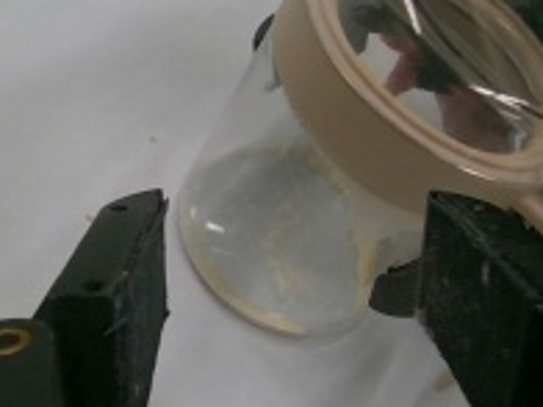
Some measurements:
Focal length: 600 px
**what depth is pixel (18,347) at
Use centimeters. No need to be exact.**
About 7 centimeters.

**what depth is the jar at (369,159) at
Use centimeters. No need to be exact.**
About 15 centimeters.

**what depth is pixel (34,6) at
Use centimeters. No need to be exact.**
About 22 centimeters.

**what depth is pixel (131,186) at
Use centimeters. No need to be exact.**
About 20 centimeters.

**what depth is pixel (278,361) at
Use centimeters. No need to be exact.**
About 19 centimeters.

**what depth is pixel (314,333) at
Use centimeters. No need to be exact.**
About 20 centimeters.

